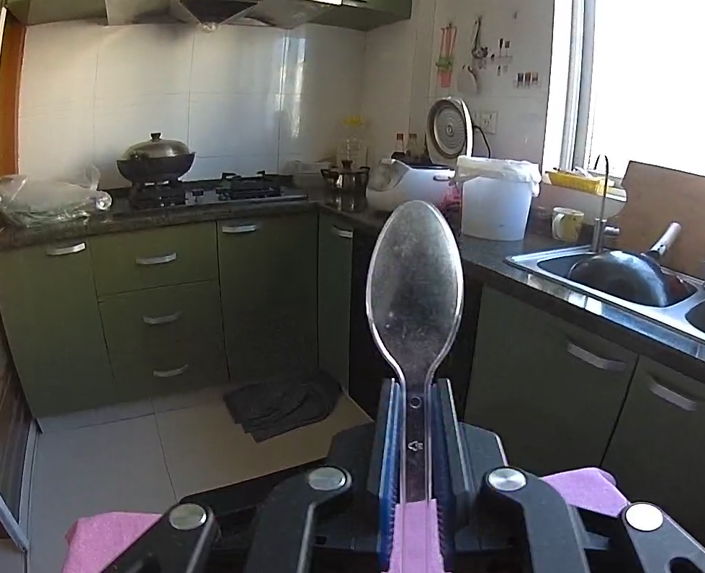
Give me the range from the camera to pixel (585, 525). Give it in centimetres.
Close to 6.5 centimetres.
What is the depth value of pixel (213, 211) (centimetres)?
Pixel (213, 211) sits about 151.7 centimetres away.
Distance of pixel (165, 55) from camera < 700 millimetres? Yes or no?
no
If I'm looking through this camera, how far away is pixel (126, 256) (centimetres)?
Close to 141.1 centimetres.
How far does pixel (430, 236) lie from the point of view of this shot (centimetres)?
About 14.3 centimetres from the camera.
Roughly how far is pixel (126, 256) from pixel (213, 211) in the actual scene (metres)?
It's about 0.354 metres.
